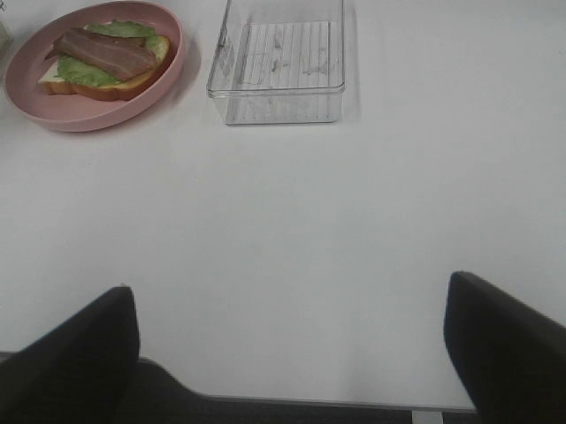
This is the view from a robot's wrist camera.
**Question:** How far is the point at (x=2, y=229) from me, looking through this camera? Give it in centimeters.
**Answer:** Looking through the camera, the point at (x=2, y=229) is about 40.7 centimeters away.

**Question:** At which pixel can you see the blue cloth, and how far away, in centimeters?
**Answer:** No blue cloth in view, so I can't say.

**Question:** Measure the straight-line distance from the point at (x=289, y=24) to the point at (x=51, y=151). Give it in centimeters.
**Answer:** The 3D distance between the point at (x=289, y=24) and the point at (x=51, y=151) comes to 30.7 centimeters.

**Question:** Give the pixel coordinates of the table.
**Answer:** (x=355, y=221)

